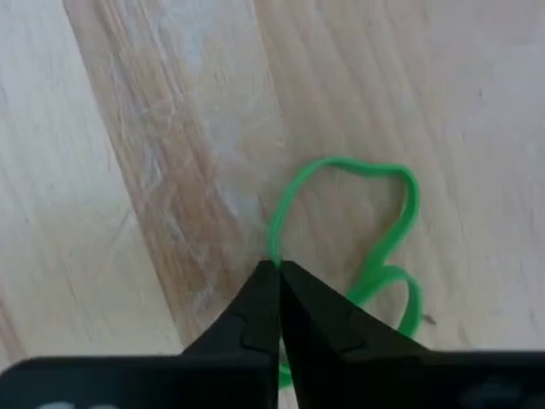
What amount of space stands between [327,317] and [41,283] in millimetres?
64

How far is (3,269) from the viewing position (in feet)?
0.254

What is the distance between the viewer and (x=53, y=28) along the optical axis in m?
0.072

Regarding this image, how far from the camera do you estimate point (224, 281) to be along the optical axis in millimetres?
91

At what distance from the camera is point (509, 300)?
110mm

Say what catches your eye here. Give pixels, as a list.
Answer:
- green rubber band (391, 242)

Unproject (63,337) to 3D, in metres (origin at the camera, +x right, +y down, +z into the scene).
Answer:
(-0.051, 0.032, 0.084)

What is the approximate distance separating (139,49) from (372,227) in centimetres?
7.0

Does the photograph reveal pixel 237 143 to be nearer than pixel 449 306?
Yes

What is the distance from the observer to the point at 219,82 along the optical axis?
0.265ft

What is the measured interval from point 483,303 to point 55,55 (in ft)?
0.411

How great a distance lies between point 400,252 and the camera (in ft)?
0.329

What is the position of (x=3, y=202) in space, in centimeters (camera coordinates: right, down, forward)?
(-5.9, 0.0, 7.5)

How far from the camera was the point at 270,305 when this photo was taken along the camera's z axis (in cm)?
7.6

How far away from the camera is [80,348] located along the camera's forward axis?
0.086 metres

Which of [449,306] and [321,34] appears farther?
[449,306]

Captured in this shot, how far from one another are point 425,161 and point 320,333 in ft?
0.177
